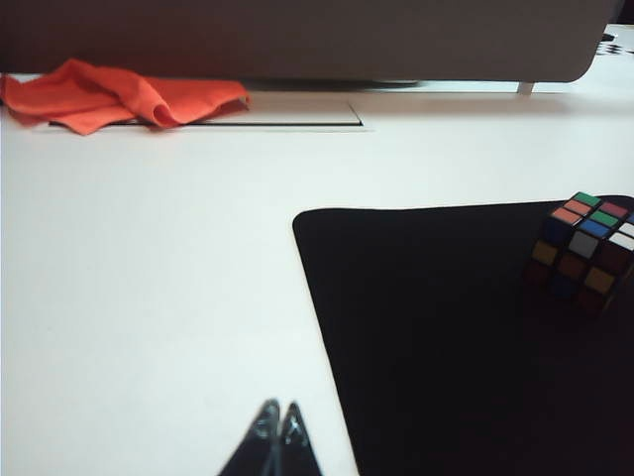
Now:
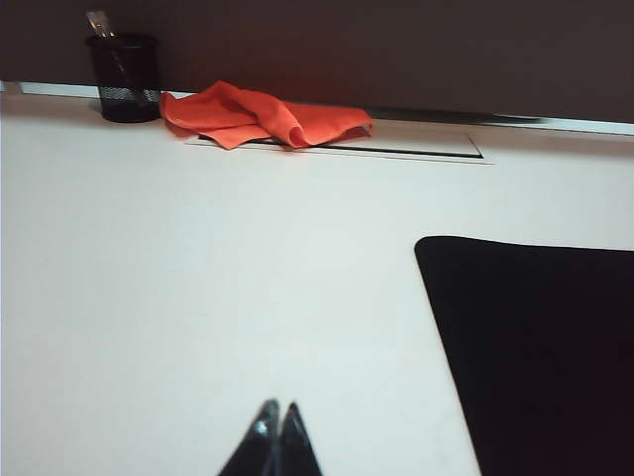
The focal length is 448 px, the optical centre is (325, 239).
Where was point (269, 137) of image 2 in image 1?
[134, 118]
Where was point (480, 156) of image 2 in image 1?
[361, 123]
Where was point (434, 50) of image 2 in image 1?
[304, 15]
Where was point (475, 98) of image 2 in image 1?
[351, 65]
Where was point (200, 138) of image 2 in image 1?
[51, 125]
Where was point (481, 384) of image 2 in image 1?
[355, 357]
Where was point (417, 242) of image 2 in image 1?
[295, 218]
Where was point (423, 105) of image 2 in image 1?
[301, 74]
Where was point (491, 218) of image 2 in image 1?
[370, 185]
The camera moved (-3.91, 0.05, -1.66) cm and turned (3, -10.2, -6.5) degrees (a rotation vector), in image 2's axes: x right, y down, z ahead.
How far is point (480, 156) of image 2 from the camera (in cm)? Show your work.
Match in image 1: (361, 123)
Lens distortion: small
Corrected for the turn = (361, 123) rotated by (-3, 10.2, 6.5) degrees = (454, 154)
Shift in x = 454 − 480 = -26 px
Pixels from centre = 454 − 325 = 129 px
Depth = (focal length × move right − pixels from centre × move ahead) ÷ shift = (448 × (-3.91) − 129 × (-1.66)) ÷ (-26) = (-1751.68 − (-214.14)) ÷ (-26) = -1537.54 ÷ (-26) = 59.1 cm
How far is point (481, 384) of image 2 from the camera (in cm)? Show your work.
Match in image 1: (355, 357)
Lens distortion: small
Corrected for the turn = (355, 357) rotated by (-3, 10.2, 6.5) degrees = (422, 393)
Shift in x = 422 − 481 = -59 px
Pixels from centre = 422 − 325 = 97 px
Depth = (focal length × move right − pixels from centre × move ahead) ÷ shift = (448 × (-3.91) − 97 × (-1.66)) ÷ (-59) = (-1751.68 − (-161.02)) ÷ (-59) = -1590.66 ÷ (-59) = 27.0 cm
